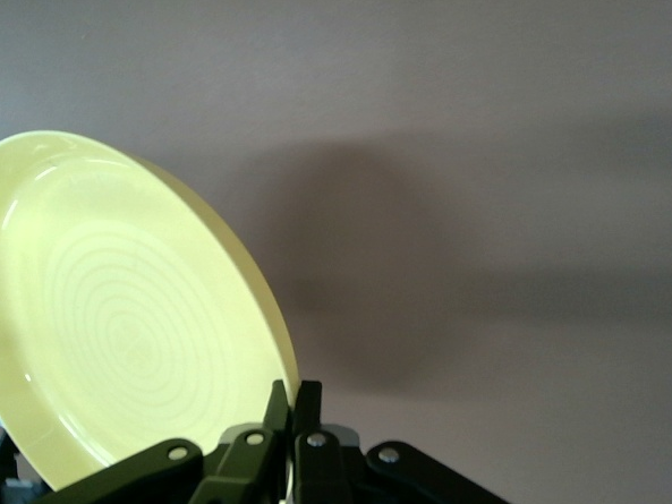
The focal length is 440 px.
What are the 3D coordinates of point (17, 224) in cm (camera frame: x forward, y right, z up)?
(19.7, -14.6, 1.2)

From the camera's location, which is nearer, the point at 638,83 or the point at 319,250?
the point at 638,83

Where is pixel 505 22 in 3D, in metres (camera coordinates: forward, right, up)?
(0.235, 0.092, 0.124)

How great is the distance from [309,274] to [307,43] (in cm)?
15.4

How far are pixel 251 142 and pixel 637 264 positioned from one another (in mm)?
252

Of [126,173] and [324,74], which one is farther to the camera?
[324,74]

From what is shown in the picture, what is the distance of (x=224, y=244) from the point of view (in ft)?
0.455

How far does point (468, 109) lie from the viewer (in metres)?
0.254

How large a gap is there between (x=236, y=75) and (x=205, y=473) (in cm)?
25.0

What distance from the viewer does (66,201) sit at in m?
0.183

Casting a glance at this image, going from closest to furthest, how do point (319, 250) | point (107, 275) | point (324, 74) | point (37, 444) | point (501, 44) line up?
point (107, 275), point (37, 444), point (501, 44), point (324, 74), point (319, 250)

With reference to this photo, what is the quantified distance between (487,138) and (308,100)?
0.370 feet

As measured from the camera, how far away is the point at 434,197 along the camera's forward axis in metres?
0.276

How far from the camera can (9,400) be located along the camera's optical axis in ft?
0.710

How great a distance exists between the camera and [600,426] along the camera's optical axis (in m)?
0.296

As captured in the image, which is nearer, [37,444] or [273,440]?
[273,440]

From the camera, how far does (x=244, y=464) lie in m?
0.107

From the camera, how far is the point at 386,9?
9.81 inches

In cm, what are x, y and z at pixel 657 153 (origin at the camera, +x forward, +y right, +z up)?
(23.5, 17.3, 5.3)

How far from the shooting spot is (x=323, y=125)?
282 millimetres

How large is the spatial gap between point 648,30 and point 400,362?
9.63 inches

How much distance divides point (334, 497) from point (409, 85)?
0.230 m

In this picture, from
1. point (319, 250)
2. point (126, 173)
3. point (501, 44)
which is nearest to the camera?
point (126, 173)
